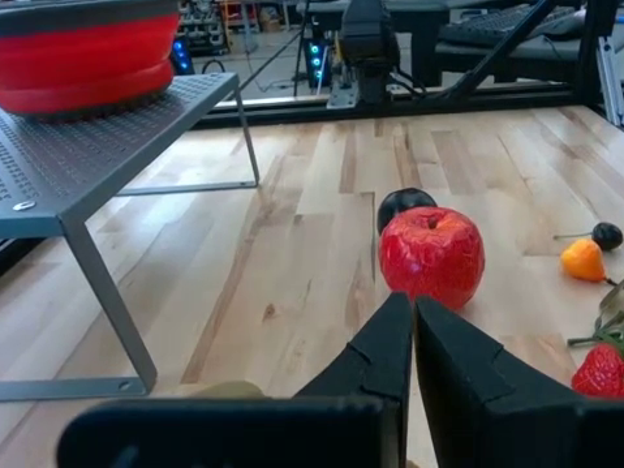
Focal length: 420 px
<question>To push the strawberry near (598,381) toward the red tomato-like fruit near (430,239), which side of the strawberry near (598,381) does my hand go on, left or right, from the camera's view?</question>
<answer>right</answer>
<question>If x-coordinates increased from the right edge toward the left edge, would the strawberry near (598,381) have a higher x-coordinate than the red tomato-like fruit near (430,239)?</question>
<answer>no</answer>
